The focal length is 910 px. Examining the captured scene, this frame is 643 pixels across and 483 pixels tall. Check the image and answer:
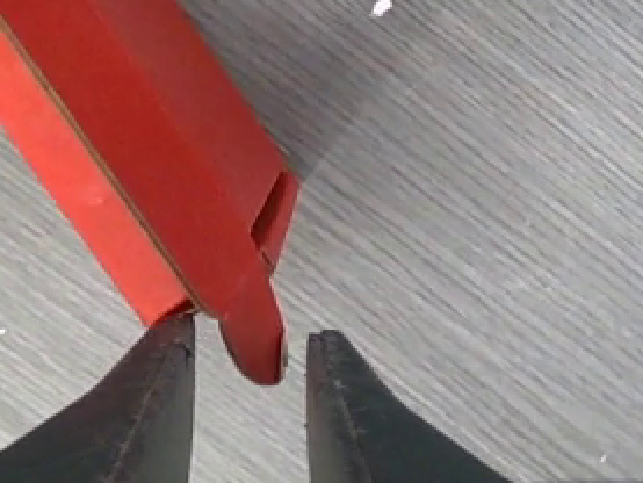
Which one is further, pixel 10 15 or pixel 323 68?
pixel 323 68

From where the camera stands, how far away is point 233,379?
249 millimetres

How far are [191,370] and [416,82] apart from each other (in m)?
0.11

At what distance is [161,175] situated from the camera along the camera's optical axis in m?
0.15

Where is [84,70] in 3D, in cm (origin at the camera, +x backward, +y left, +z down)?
(-14.0, 3.7, -2.7)

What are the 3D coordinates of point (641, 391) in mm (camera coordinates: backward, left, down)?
(-244, -84, 39)

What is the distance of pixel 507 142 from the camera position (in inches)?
8.98

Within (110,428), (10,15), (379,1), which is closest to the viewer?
(110,428)

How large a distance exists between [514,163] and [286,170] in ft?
0.19

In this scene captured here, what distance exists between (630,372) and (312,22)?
0.402ft

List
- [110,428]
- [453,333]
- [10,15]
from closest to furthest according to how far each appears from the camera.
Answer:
[110,428] < [10,15] < [453,333]

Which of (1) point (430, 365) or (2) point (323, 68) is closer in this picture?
(2) point (323, 68)

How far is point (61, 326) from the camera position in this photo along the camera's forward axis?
0.25 m

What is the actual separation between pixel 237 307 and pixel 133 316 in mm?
102

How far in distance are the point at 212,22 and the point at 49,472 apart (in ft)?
0.52

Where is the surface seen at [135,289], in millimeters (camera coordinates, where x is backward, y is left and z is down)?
(-157, 33, 8)

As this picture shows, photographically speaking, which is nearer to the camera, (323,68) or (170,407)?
(170,407)

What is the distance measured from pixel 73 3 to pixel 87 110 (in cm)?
1.8

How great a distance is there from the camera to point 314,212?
235 mm

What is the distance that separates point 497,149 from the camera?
0.750 ft

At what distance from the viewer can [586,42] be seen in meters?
0.22

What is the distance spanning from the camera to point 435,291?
0.24m

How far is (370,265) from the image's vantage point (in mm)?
238
